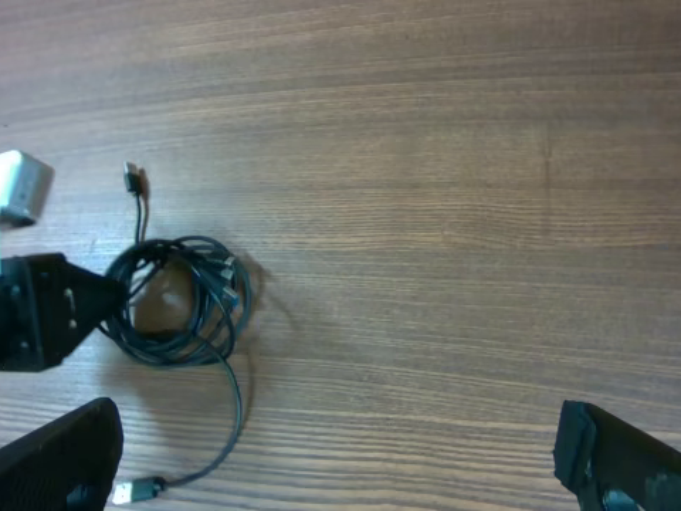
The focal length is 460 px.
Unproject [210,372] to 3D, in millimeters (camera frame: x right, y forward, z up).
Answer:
(-97, 344, -87)

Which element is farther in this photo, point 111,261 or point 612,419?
point 111,261

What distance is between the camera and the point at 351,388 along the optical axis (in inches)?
12.58

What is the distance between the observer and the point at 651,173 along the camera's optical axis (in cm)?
32.5

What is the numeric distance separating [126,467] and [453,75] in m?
0.399

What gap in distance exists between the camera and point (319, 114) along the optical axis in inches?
15.75

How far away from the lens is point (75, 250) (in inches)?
15.94

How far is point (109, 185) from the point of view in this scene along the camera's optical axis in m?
0.421

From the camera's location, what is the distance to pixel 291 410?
0.323m

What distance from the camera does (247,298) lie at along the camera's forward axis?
35.6 cm

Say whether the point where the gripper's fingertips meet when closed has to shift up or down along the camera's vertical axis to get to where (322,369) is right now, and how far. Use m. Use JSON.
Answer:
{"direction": "down", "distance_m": 0.046}

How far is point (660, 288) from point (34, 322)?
15.39 inches

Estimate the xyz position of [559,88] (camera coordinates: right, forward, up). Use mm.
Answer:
(175, 363, 133)

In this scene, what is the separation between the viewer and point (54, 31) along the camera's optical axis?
1.658 ft

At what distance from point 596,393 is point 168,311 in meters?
0.312

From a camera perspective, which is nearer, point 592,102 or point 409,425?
point 409,425

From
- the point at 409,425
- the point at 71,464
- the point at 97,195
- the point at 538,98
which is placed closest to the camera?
the point at 71,464

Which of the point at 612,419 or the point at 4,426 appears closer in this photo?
the point at 612,419

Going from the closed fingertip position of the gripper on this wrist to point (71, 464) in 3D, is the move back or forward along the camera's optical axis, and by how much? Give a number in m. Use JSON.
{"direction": "back", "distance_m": 0.017}

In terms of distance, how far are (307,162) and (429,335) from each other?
174 millimetres

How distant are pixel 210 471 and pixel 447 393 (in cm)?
17.3

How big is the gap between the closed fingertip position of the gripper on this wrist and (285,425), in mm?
244

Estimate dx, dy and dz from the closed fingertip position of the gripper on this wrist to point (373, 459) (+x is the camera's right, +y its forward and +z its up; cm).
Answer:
(2.1, 20.8, -10.0)

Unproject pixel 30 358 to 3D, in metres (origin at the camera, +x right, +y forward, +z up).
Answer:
(-0.182, 0.271, -0.061)

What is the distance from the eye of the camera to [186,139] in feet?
1.378

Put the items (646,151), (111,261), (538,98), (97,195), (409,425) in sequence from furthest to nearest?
(97,195), (111,261), (538,98), (646,151), (409,425)

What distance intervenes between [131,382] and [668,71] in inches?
18.86
